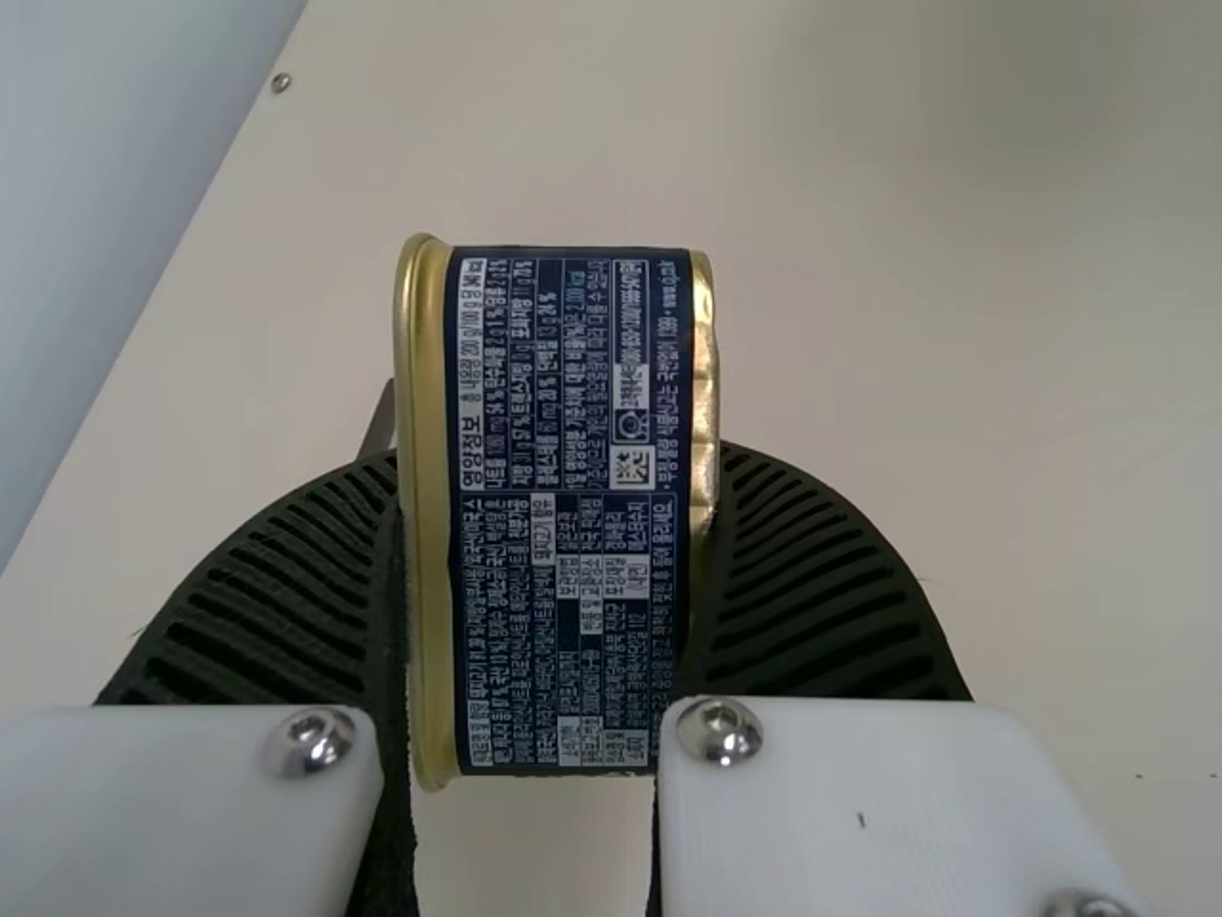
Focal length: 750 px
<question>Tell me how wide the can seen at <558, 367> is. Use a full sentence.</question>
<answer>The can seen at <558, 367> is approximately 4.5 centimeters in width.</answer>
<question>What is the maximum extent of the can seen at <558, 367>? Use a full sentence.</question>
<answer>Based on the photo, the length of the can seen at <558, 367> is estimated at 7.9 centimeters.</answer>
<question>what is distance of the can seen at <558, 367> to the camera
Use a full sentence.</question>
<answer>The z-distance from the camera to the can seen at <558, 367> is 10.7 centimeters.</answer>
